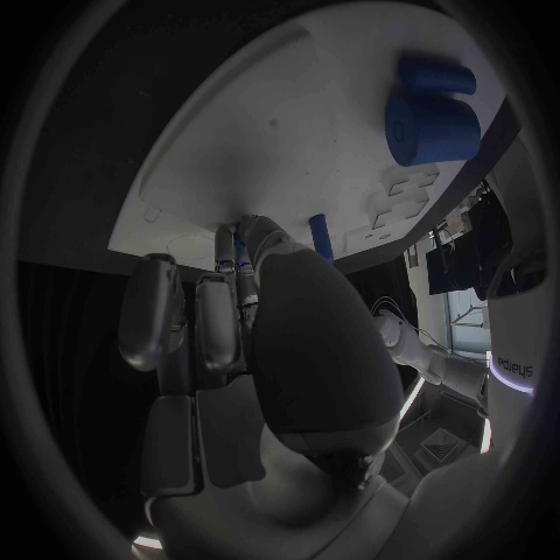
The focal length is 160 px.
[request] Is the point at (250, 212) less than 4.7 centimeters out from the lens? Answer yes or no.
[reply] No
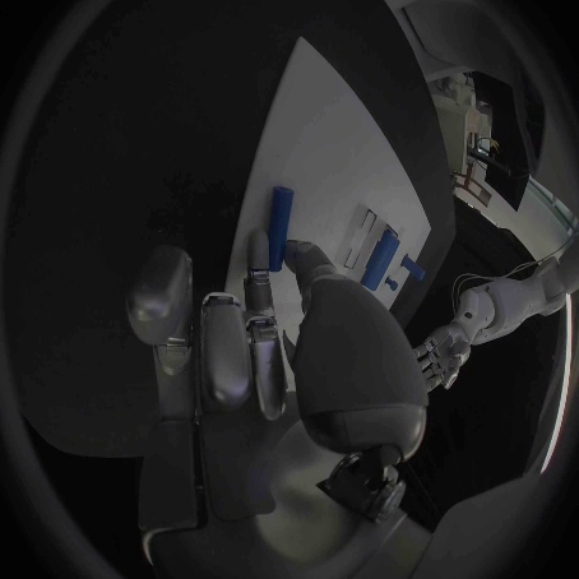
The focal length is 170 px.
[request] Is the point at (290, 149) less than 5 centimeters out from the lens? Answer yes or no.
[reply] No
